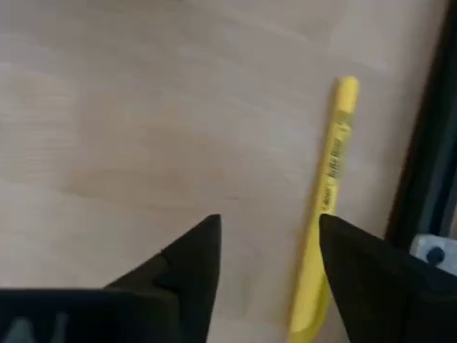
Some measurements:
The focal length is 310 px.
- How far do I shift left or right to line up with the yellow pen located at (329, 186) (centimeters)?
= right: 3.7
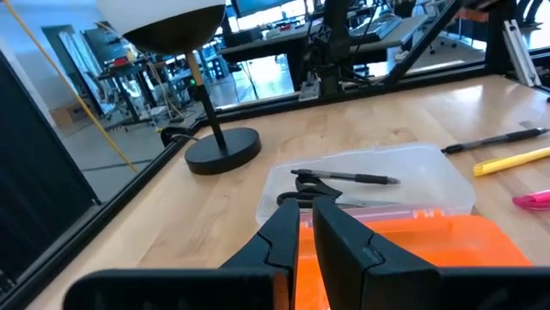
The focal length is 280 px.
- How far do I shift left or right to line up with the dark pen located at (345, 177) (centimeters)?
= right: 8.0
